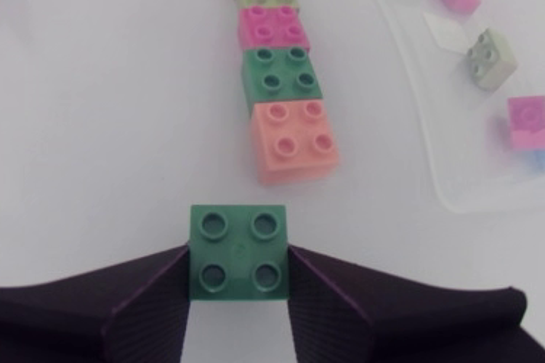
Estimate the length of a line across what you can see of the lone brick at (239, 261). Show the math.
Real span ~ 3.0 cm
Opposite edges: (239, 205), (239, 301)
Apparent span = 301 - 205 = 96 px
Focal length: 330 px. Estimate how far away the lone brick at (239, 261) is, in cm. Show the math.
Depth = focal length * real span / apparent span = 330 * 3.0 / 96 = 10.3 cm
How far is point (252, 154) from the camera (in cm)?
15.3
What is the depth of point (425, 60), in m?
0.195
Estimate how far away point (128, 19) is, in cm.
18.2
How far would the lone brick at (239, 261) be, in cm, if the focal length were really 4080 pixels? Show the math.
Depth = focal length * real span / apparent span = 4080 * 3.0 / 96 = 127.5 cm
